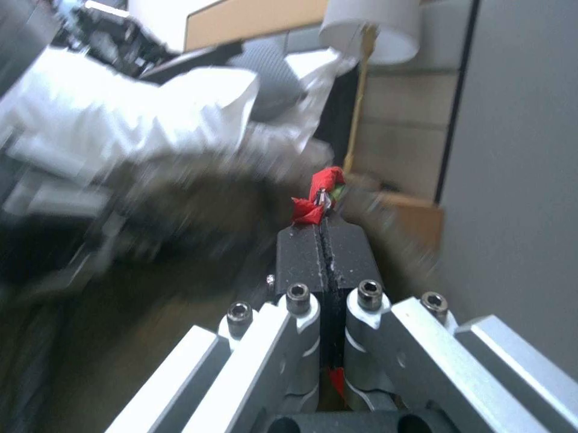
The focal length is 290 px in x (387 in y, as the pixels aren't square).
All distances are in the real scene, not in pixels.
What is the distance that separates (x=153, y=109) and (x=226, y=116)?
16.8 cm

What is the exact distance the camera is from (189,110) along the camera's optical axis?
0.712 meters

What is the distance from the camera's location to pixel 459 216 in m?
0.818

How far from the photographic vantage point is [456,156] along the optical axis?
821 millimetres

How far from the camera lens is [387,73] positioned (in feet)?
3.272

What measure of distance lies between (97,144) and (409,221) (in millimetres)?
697

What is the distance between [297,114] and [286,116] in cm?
3.6

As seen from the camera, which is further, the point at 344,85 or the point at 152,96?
the point at 344,85

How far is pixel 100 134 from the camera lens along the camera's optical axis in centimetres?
59.7

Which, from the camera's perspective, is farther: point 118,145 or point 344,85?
point 344,85

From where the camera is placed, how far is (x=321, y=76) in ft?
3.438

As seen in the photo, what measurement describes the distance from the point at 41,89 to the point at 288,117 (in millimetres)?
648

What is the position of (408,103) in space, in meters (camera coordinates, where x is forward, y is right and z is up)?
(0.940, 0.376, 0.272)

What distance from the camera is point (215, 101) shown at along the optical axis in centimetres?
74.5

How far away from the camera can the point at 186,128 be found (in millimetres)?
694

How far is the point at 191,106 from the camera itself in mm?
719

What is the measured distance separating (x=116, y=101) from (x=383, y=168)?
2.594 feet

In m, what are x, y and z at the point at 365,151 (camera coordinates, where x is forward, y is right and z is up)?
(1.060, 0.269, 0.174)

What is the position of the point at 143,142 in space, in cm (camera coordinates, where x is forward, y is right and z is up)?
(64.1, -32.2, 12.2)

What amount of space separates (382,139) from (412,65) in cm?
19.5
